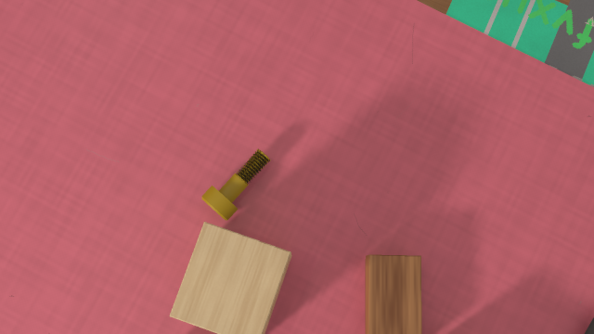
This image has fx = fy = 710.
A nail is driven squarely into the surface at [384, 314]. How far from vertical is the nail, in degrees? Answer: 0 deg
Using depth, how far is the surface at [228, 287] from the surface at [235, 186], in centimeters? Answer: 7.0 centimetres
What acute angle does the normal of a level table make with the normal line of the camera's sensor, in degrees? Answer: 9 deg
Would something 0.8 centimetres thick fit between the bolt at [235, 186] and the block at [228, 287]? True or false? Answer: False
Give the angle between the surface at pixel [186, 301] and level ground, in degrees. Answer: 0 deg
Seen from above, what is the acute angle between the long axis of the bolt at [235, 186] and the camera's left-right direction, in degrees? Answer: 48 deg
